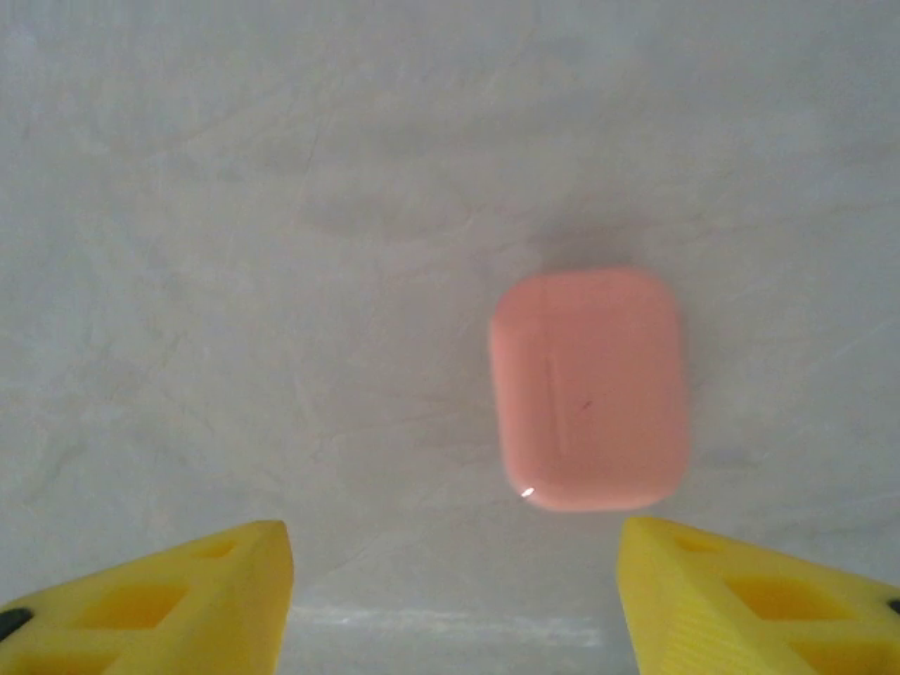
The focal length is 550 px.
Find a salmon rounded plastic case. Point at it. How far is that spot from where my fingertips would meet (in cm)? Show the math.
Where the fingertips would meet: at (452, 547), depth ≈ 9.3 cm
Salmon rounded plastic case: at (591, 391), depth ≈ 12.9 cm
Forward = object depth − fingertip depth = 12.9 − 9.3 = 3.6 cm
Right of the fingertips ≈ 3.3 cm
Down from the fingertips ≈ -2.3 cm
Distance = √(forward² + right² + down²) = √(3.6² + 3.3² + (-2.3)²) = 5.4 cm
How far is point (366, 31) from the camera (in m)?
0.144
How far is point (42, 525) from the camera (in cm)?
20.4
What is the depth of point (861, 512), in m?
0.138
